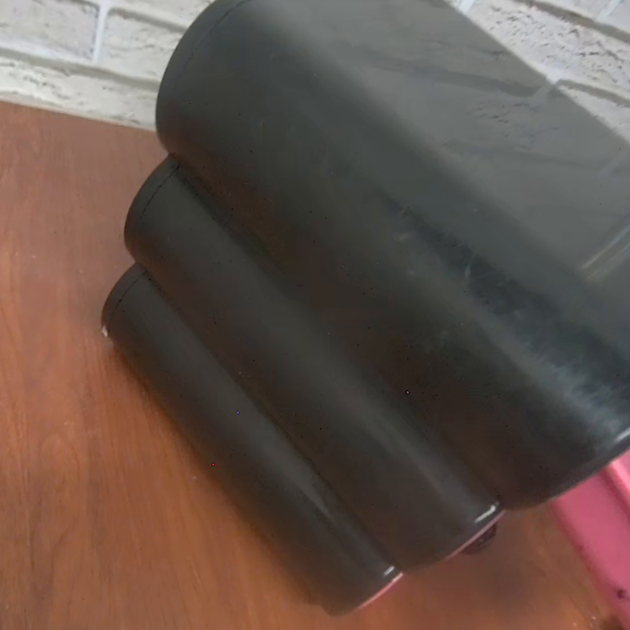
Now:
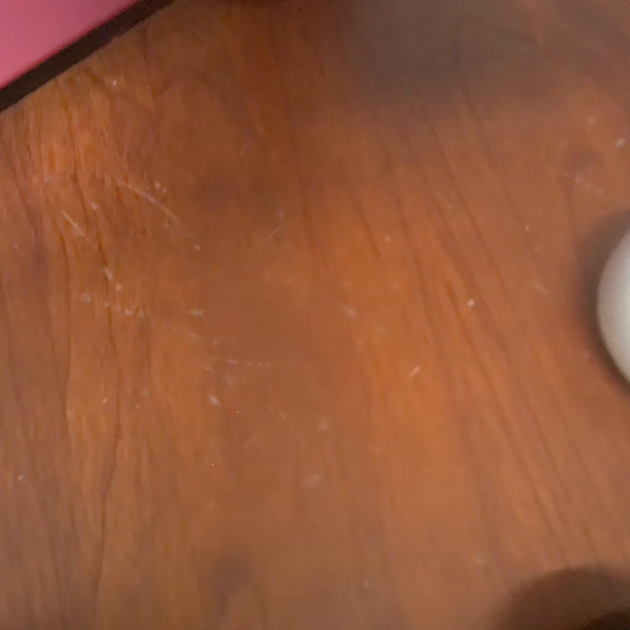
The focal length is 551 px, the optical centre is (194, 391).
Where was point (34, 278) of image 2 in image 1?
out of view
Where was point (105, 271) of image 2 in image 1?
out of view
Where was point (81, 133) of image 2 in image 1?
[384, 610]
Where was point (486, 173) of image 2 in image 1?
out of view
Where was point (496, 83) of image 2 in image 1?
[537, 598]
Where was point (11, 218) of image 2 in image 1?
out of view
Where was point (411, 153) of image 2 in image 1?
out of view
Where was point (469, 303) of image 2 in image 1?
out of view
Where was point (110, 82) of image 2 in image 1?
hidden
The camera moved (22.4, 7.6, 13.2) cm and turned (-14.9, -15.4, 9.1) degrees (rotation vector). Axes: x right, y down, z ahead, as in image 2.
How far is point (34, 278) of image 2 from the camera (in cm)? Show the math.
In image 1: out of view, so can't triangulate
Depth by eye ≈ 13.2 cm
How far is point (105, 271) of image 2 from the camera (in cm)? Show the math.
In image 1: out of view, so can't triangulate
Depth by eye ≈ 13.3 cm
